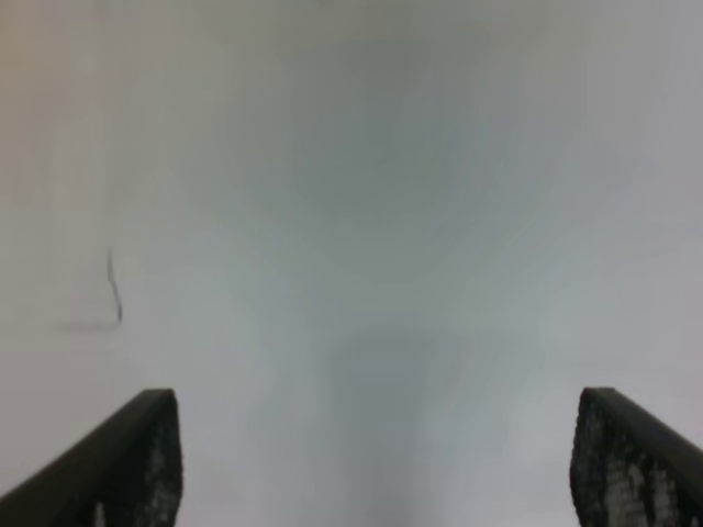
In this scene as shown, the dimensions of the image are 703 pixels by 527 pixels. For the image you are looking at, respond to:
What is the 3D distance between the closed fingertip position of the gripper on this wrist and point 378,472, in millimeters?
226

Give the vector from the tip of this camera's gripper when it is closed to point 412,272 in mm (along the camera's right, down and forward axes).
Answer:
(25, -28, 191)

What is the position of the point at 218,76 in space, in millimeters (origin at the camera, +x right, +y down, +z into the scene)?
(-59, -87, 301)

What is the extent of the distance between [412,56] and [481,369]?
148mm

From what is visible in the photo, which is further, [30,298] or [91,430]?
[30,298]

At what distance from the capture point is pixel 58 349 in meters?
0.337

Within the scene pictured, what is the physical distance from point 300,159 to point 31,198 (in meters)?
0.132

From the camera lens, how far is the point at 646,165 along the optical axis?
291 millimetres

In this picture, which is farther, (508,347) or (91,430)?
(508,347)

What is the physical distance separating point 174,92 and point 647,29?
0.207 meters

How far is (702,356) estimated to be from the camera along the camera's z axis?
1.003 feet

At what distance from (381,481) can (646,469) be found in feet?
0.789

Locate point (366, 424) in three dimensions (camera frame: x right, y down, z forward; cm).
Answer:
(0.8, 7.8, 32.9)

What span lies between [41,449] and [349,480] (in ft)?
0.845

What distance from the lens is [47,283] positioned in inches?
12.99

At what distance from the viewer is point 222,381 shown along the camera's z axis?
332 mm

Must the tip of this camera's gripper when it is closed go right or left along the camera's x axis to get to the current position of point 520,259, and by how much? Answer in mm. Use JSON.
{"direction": "right", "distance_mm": 74}

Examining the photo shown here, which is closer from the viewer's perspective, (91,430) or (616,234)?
(91,430)

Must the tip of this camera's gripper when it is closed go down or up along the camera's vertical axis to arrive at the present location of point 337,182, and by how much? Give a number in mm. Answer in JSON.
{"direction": "up", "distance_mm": 70}

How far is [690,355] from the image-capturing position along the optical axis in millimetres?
306

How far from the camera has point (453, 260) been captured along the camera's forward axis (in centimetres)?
30.8

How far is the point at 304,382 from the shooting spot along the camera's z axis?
0.327 metres

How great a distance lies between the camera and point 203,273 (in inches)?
12.64

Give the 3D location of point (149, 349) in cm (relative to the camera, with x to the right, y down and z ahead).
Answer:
(-10.0, 4.1, 33.2)

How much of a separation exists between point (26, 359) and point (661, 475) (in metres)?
0.318
